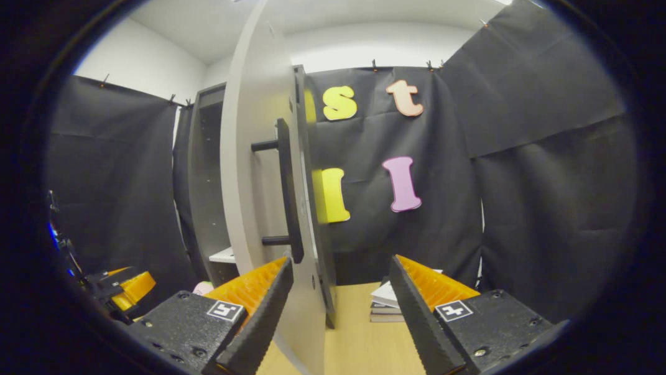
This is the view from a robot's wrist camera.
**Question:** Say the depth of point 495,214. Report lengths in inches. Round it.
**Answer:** Roughly 26 inches from the viewpoint.

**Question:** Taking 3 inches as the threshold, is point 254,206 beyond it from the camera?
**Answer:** Yes

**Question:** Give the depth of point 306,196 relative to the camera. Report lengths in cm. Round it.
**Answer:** It's 47 centimeters away.

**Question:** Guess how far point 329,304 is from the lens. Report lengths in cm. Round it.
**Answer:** Its depth is about 47 centimeters.

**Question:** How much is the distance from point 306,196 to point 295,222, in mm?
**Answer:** Roughly 317 millimeters in a straight line.

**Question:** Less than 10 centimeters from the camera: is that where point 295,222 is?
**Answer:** No

